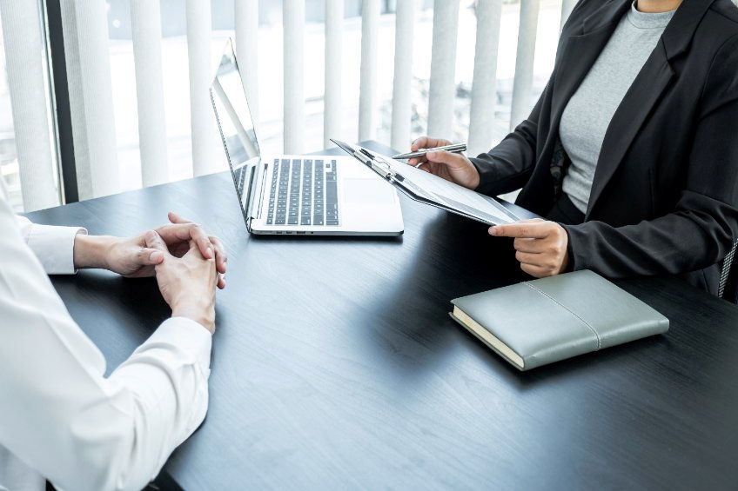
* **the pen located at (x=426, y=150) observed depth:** 4.8 ft
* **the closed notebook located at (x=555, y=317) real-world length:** 0.7 ft
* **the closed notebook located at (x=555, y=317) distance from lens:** 3.6 ft
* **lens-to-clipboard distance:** 4.2 ft
